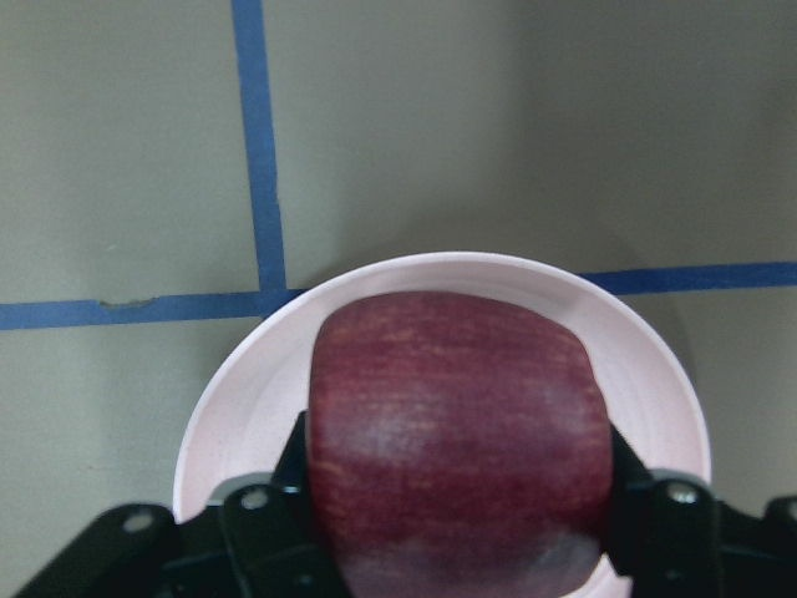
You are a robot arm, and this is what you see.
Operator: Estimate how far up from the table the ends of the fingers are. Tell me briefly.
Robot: I'd estimate 6.8 cm.
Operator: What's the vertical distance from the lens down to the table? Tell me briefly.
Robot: It's 20.9 cm up.
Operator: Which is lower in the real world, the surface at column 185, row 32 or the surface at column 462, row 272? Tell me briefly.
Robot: It's the surface at column 185, row 32.
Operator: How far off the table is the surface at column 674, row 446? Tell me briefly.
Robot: Its height is 2.0 cm.
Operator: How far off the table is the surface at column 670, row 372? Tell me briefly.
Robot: Its height is 2.7 cm.
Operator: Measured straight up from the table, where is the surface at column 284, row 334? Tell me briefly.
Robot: Its height is 2.0 cm.
